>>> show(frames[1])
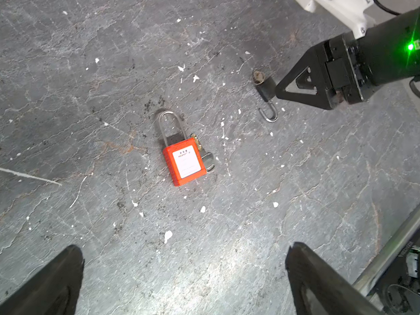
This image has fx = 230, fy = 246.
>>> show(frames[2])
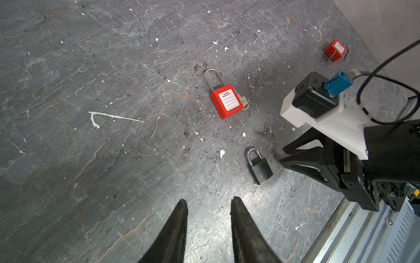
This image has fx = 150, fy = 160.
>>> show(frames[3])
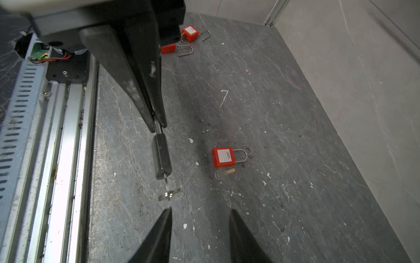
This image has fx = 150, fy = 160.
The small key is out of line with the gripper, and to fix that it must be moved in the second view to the left.
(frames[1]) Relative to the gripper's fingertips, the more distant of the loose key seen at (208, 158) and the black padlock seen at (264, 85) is the black padlock.
